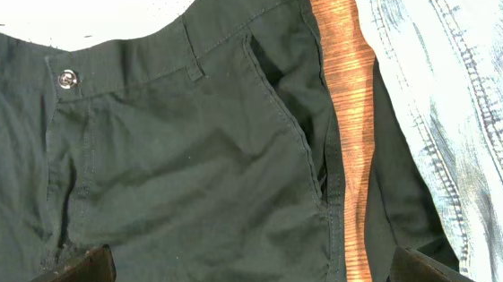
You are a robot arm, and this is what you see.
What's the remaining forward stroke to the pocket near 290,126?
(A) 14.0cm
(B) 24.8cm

(A) 14.0cm

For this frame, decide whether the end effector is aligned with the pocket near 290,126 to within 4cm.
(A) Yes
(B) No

(A) Yes

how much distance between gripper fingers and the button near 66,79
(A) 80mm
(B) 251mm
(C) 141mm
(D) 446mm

(B) 251mm

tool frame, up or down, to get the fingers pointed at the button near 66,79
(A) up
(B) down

(A) up

